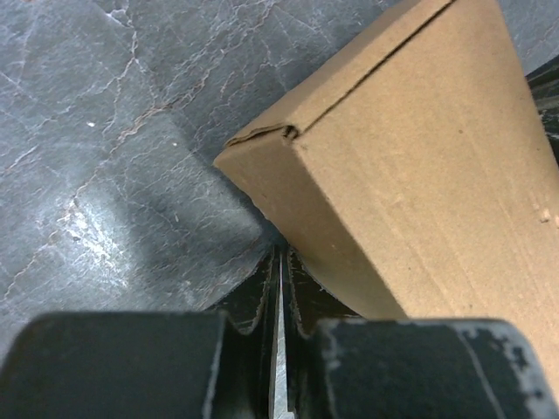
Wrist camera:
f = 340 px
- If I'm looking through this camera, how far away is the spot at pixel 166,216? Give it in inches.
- It's roughly 5.3 inches from the lens.
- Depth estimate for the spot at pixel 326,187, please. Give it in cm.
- I'd say 9.5 centimeters.
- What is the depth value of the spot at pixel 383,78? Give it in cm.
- Looks like 9.8 centimeters.
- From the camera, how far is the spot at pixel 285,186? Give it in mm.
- That's 108 millimeters.
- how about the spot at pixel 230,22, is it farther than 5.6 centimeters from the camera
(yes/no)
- Yes
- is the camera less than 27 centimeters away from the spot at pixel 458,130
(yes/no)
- Yes
